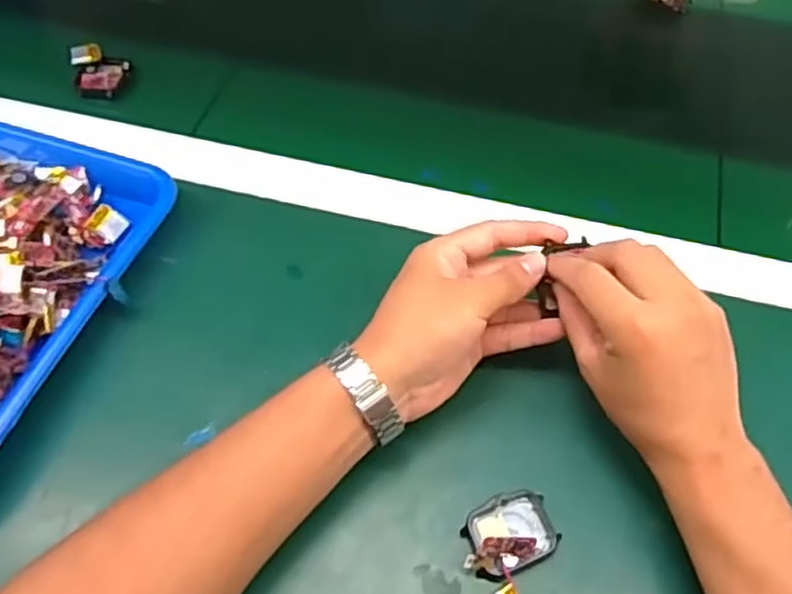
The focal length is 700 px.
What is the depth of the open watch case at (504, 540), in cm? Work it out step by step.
Opposite edges: (464, 566), (553, 526)
True size ≈ 5.2 cm
Apparent size = sqrt((553 - 464)^2 + (566 - 526)^2) = 98 px
Depth = focal length * true size / apparent size = 700 * 5.2 / 98 = 37.1 cm
